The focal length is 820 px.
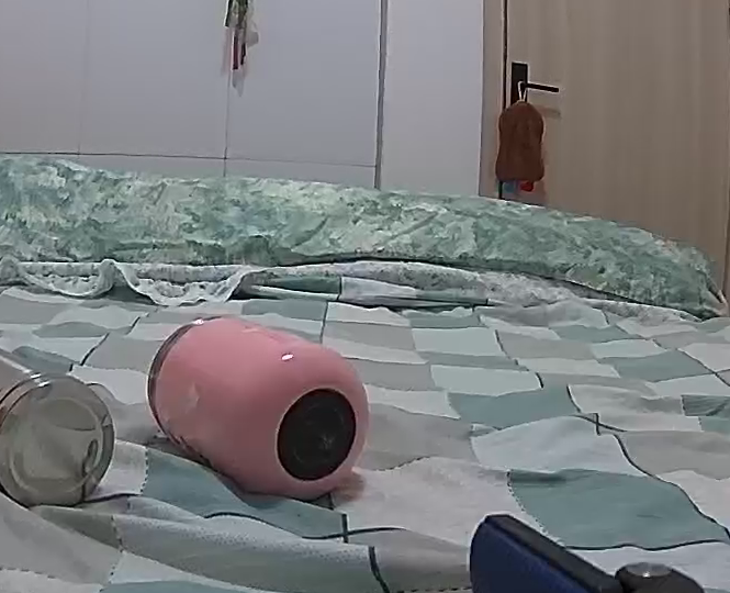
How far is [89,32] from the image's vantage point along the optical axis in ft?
7.275

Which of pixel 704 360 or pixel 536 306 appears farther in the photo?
pixel 536 306

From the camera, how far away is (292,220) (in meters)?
1.187

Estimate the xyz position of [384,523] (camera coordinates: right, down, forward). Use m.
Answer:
(0.011, 0.103, 0.368)

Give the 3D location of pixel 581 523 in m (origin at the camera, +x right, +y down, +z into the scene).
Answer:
(0.108, 0.108, 0.380)

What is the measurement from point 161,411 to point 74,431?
0.083 m

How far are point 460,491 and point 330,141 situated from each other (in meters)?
1.990

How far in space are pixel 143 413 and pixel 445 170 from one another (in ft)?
6.418

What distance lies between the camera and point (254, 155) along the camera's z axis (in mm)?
2306

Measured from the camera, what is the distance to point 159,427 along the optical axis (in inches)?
18.63

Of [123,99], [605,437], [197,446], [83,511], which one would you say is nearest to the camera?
[83,511]

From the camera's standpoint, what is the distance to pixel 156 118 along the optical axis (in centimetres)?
226.4

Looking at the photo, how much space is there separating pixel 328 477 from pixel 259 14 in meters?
2.092

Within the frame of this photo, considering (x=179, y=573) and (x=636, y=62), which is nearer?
(x=179, y=573)

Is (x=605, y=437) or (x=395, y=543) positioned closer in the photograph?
(x=395, y=543)

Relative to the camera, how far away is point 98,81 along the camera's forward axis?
223.5 centimetres

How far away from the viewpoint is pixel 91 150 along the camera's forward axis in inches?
88.74

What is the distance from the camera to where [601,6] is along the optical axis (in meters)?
2.379

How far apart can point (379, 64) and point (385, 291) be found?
1.398m

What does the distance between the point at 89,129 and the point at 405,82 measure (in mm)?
924

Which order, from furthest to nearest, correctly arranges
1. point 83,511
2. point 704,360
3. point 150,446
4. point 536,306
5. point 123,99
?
1. point 123,99
2. point 536,306
3. point 704,360
4. point 150,446
5. point 83,511

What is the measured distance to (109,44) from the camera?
222.7 centimetres

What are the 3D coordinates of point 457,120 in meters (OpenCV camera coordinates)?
(0.277, -0.510, 2.361)
